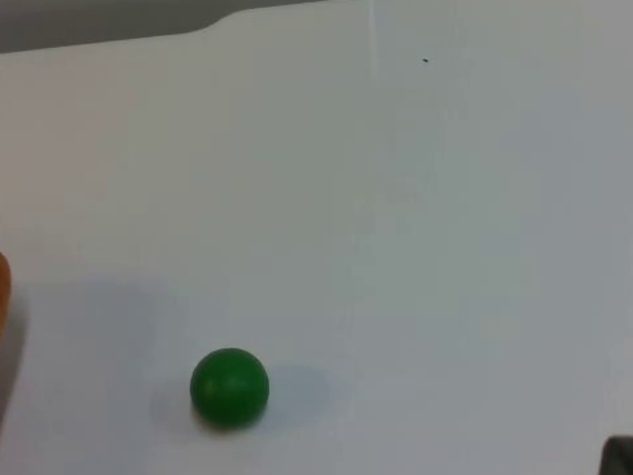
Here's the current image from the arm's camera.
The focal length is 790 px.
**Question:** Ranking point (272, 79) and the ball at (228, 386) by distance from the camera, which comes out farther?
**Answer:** Point (272, 79).

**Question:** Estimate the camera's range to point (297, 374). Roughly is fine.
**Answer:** 46 cm.

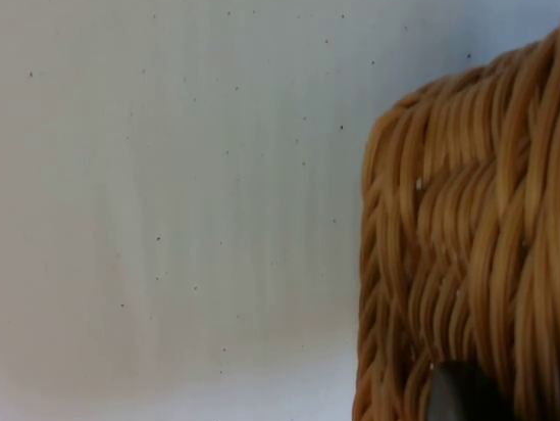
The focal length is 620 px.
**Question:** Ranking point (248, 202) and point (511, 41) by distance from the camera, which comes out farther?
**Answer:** Point (511, 41).

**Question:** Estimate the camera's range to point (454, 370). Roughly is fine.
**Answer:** 11 cm.

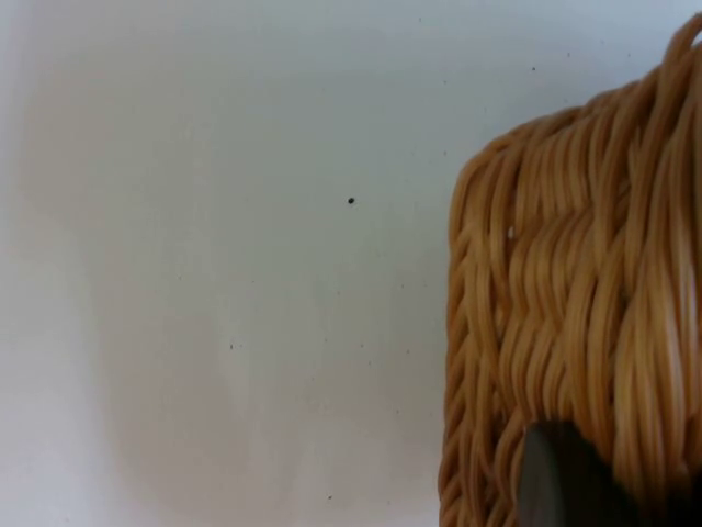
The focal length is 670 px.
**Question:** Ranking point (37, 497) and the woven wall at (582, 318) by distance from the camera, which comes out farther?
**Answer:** Point (37, 497).

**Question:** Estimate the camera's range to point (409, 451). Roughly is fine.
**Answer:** 27 cm.

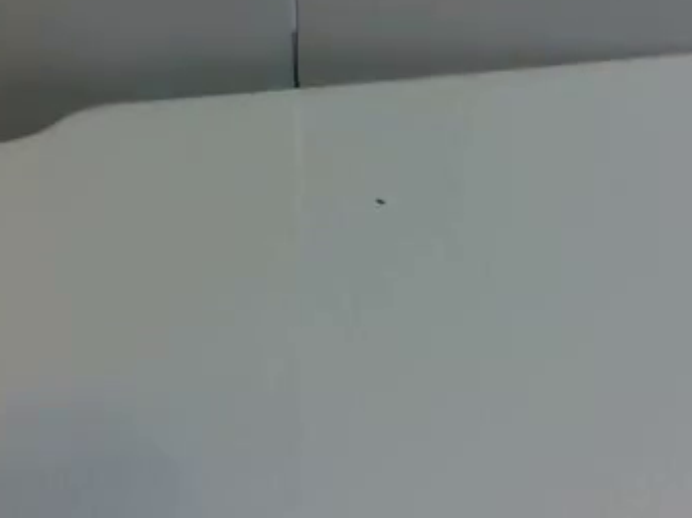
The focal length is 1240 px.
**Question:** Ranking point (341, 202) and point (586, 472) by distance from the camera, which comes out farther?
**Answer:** Point (341, 202).

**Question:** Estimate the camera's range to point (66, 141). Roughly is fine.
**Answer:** 71 cm.

